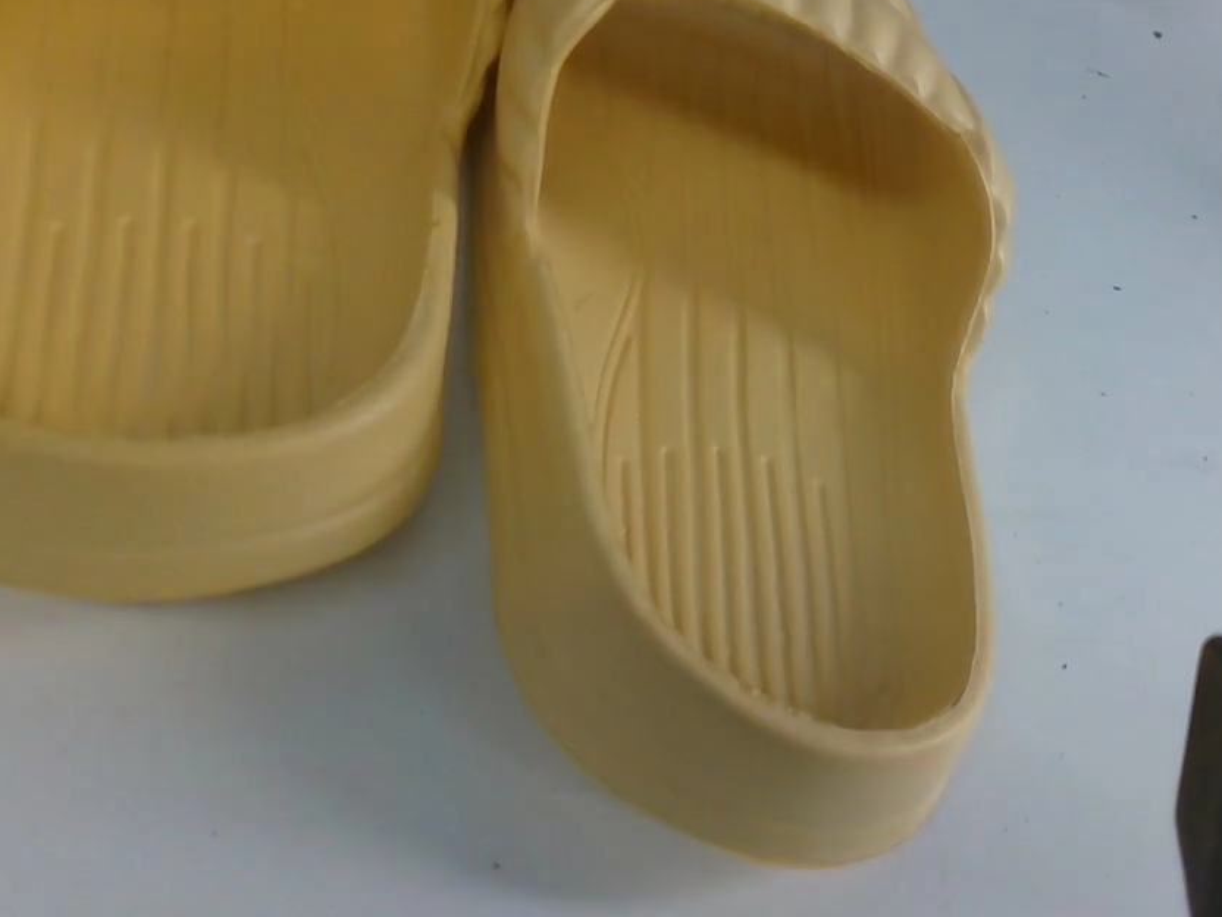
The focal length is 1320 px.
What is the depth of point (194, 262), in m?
0.202
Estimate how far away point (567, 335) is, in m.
0.214
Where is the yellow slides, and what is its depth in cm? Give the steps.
Position in the image: (739, 375)
Edges: (479, 350), (967, 371)
Size in the image = sqrt((967 - 479)^2 + (371 - 350)^2) = 488 px
Physical size ≈ 8.9 cm
Depth = focal length * physical size / size in the image = 1320 * 8.9 / 488 = 24.1 cm
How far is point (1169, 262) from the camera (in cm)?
35.3
